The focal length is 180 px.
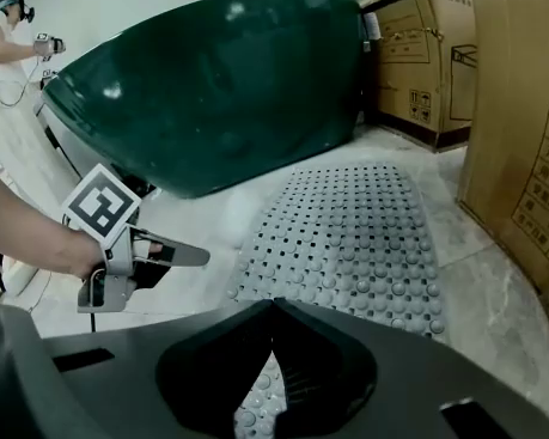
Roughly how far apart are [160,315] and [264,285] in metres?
0.243

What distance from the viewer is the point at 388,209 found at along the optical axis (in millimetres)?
340

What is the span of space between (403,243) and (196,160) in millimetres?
583

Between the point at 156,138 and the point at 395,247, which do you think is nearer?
the point at 395,247

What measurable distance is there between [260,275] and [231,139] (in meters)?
0.401

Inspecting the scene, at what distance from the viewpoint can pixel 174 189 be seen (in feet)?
2.025

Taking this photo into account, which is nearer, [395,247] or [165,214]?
[395,247]

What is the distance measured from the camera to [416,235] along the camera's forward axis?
10.97 inches

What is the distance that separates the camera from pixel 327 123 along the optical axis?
53.4 centimetres

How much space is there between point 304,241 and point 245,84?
1.376 ft

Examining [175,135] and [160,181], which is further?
[160,181]

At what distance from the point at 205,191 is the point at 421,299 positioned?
0.665 m

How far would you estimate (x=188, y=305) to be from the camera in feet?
1.076

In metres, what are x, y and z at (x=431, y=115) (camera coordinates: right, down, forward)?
(0.459, -0.299, 0.383)

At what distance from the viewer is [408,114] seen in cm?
47.1

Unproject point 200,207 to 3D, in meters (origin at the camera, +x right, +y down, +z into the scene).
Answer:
(-0.258, -0.041, 0.602)

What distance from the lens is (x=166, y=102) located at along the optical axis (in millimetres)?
382

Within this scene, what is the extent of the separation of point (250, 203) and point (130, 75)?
0.458 metres

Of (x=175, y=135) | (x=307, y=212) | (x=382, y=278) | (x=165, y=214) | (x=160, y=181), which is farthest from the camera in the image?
(x=165, y=214)

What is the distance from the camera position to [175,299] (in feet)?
1.141

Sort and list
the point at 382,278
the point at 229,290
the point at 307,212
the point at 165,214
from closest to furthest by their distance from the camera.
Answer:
the point at 382,278 → the point at 229,290 → the point at 307,212 → the point at 165,214

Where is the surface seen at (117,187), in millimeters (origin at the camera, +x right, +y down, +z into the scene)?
(-169, -33, 157)

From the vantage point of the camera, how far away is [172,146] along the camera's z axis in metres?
0.477
